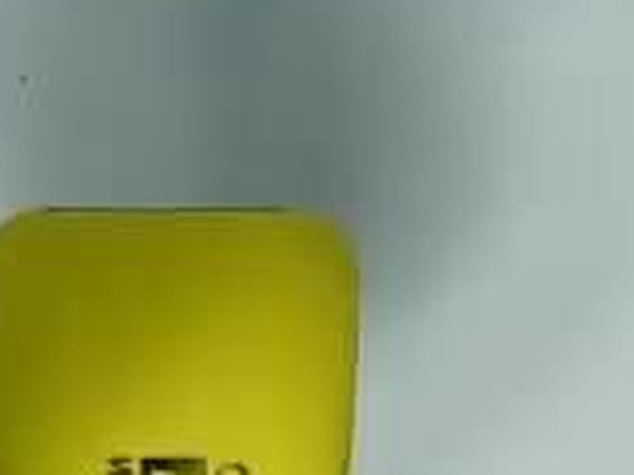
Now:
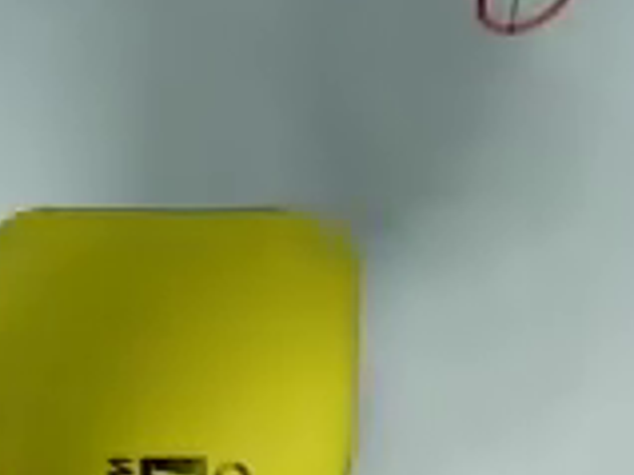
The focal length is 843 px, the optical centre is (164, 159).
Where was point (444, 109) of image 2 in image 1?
out of view
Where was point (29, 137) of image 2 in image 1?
out of view
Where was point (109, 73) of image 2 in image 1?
out of view
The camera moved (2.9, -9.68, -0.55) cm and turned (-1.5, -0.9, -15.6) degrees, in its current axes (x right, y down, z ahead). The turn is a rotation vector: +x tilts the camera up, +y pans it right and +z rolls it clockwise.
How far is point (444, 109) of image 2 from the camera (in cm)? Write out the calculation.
Same point in image 1: out of view, so can't triangulate
Depth ≈ 18.9 cm
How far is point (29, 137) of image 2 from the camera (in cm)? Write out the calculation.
Same point in image 1: out of view, so can't triangulate
Depth ≈ 19.4 cm
